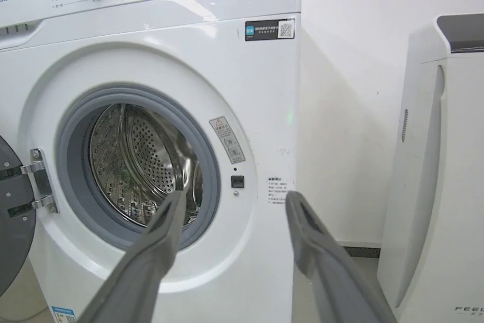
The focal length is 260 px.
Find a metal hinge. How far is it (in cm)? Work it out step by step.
Position in the image: (35, 169)
Endpoints: (30, 154), (43, 207)
Size in pixels = sqrt((43 - 30)^2 + (207 - 154)^2) = 55 px
Physical size: about 11.0 cm
Distance from the camera = focal length * physical size / size in pixels = 260 * 11.0 / 55 = 52.0 cm
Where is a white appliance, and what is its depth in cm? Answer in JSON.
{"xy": [470, 275], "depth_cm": 55.6}
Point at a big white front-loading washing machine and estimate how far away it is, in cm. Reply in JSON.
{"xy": [136, 92], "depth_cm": 42.2}
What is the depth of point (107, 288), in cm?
6.9
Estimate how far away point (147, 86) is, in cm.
41.9
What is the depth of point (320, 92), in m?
0.806
